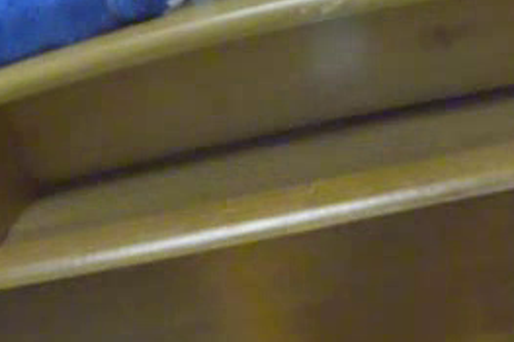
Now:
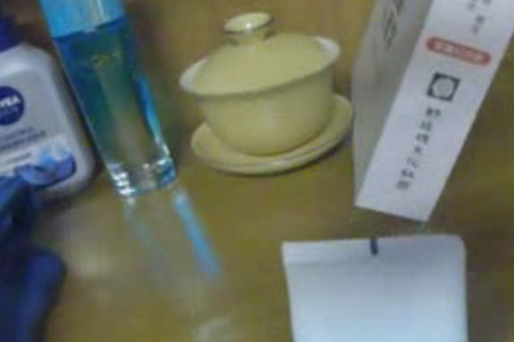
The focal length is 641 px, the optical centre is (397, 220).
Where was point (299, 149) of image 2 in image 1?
out of view
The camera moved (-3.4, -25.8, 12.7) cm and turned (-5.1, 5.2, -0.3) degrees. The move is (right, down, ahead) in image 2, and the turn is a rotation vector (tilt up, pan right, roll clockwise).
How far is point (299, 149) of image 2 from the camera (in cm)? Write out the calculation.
Match in image 1: out of view, so can't triangulate
Depth by eye ~ 31.4 cm
